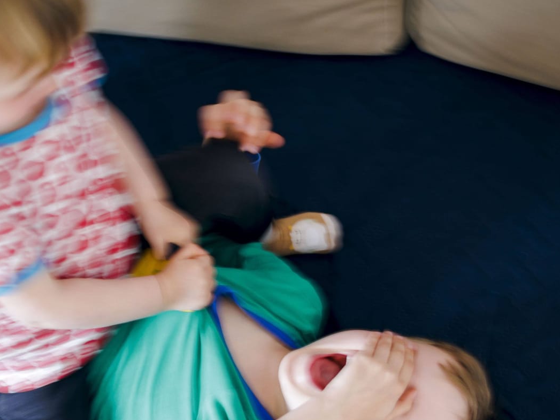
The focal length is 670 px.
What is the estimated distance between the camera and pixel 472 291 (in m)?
1.06

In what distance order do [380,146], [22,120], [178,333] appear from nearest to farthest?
[22,120] → [178,333] → [380,146]

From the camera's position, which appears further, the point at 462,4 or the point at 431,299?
the point at 462,4

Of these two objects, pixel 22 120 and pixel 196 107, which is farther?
pixel 196 107

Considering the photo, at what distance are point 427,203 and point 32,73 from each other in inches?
30.1

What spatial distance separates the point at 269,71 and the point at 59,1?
2.78 ft

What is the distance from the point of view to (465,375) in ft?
2.84

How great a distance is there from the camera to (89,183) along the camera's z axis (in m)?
0.82

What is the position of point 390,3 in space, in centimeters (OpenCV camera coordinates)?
(22, -42, 139)

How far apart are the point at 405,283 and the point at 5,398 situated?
0.62 metres

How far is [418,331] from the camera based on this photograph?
102 centimetres

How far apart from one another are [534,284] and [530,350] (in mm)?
118

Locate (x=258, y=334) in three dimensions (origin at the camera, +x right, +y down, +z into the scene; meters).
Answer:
(-0.03, 0.18, 0.95)

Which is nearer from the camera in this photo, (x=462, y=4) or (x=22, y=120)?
(x=22, y=120)

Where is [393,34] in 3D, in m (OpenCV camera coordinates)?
(0.23, -0.36, 1.42)

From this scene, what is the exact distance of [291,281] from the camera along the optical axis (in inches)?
40.0

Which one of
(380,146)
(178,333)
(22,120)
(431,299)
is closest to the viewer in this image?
(22,120)

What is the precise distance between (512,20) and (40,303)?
0.99m

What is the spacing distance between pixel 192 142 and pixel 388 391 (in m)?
0.64

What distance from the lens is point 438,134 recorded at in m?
1.28

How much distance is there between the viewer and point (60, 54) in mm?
611

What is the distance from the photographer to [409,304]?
1.05 metres

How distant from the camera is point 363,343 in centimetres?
87
